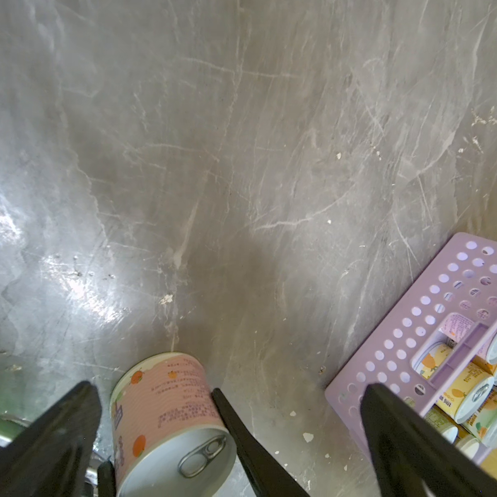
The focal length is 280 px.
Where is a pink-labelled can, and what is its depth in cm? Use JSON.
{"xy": [172, 439], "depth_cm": 15.5}
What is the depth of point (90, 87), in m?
0.14
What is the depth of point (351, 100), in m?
0.20
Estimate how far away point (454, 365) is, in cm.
24.6
